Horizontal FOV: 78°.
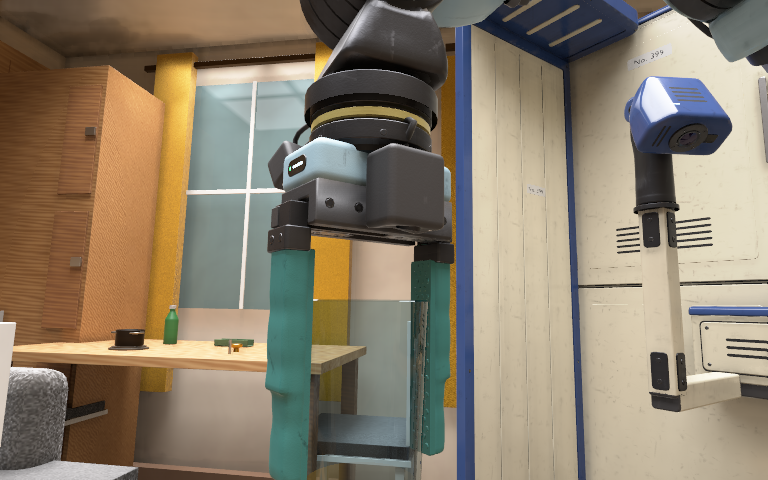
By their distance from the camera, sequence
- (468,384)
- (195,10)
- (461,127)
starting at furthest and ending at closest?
(195,10) → (461,127) → (468,384)

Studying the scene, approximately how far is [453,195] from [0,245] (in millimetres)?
2121

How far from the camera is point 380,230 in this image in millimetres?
225

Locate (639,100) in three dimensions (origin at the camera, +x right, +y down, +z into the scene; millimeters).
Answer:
(304, -166, 566)

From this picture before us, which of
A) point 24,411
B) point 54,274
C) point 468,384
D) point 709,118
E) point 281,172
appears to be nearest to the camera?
point 281,172

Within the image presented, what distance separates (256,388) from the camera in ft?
8.05

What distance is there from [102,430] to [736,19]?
102.69 inches

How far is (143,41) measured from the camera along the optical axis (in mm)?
2758

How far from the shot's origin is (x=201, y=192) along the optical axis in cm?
258.8

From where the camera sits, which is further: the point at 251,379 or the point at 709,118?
the point at 251,379

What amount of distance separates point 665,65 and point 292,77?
2.17 metres

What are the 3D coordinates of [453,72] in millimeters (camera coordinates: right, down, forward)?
(351, -845, 2398)

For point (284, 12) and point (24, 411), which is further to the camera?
point (284, 12)

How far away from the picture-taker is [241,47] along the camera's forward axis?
9.060ft

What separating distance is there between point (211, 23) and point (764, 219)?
2.64m

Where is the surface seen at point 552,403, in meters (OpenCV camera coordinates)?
(0.313, 0.304, 0.883)

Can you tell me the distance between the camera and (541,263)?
911mm

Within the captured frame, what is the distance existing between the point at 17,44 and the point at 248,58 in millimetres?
1288

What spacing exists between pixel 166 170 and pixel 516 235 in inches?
89.06

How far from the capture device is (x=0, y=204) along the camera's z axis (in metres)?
2.22

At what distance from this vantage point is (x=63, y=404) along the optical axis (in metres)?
1.38

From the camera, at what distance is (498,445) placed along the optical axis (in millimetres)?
793

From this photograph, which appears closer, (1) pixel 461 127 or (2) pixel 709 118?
(2) pixel 709 118
